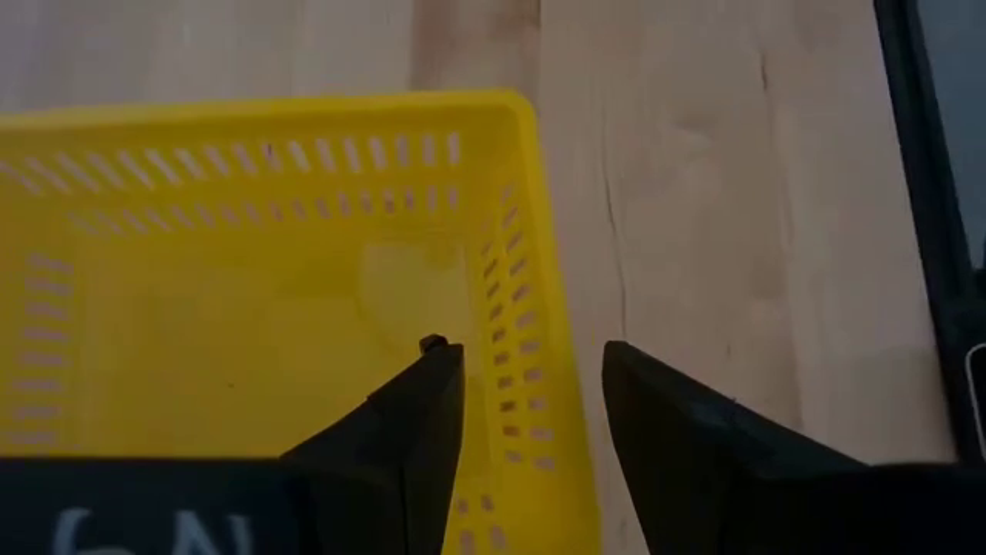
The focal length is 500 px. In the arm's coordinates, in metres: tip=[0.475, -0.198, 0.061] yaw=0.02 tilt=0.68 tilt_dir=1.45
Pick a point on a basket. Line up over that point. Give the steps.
Basket: pixel (248, 241)
Where the gripper would land: (542, 368)
Error right in the image ≈ -0.090 m
Error up in the image ≈ 0.053 m
Image right, in the arm's axes = (cos(yaw), sin(yaw)) = (cos(0.02), sin(0.02)) = (1.000, 0.020)
Image up, in the arm's axes = (-sin(yaw), cos(yaw)) = (-0.020, 1.000)
Move = error right × image right + error up × image up = -0.090 × (1.000, 0.020) + 0.053 × (-0.020, 1.000) = (-0.091, 0.051) m
Goal = tip + move = (0.475, -0.198) + (-0.091, 0.051) = (0.384, -0.147) m
Distance to move = √((-0.091)² + 0.051²) = 0.104 m
Lined up to begin with (within 0.02 m)? 0.104 ≥ 0.02, so no
